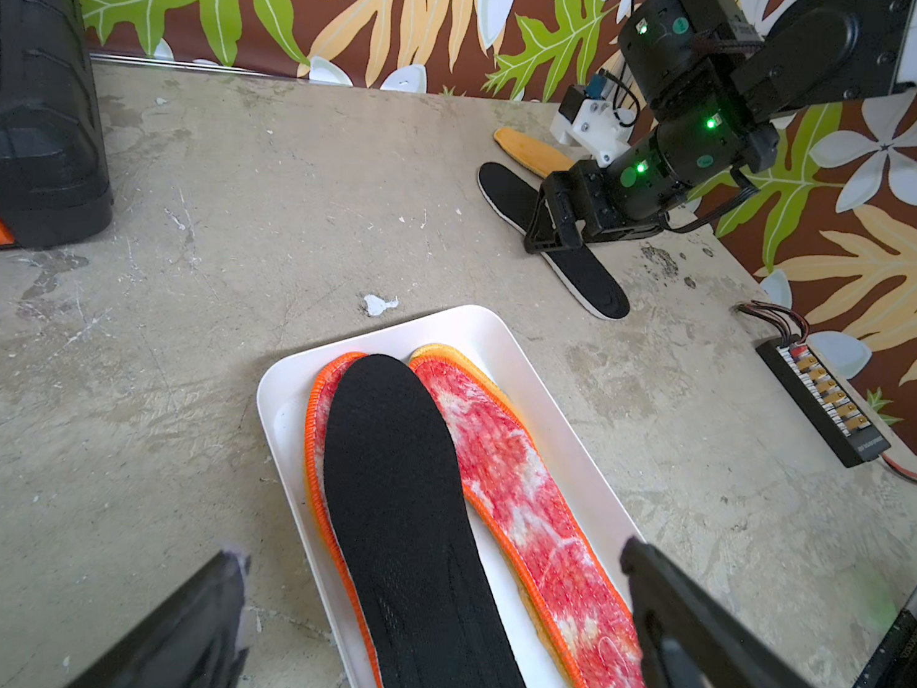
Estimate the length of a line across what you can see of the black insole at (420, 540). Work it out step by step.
Physical size ≈ 7.5 cm
Edge pixels: (336, 566), (470, 525)
Size in the image = √((470 - 336)² + (566 - 525)²) = 140 px
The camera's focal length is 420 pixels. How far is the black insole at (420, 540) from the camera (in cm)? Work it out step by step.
Depth = focal length × physical size / size in the image = 420 × 7.5 / 140 = 22.5 cm
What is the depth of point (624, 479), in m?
0.332
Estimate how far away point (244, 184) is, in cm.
37.9
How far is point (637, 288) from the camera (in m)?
0.482
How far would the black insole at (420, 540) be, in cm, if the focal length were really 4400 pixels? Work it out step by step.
Depth = focal length × physical size / size in the image = 4400 × 7.5 / 140 = 235.7 cm
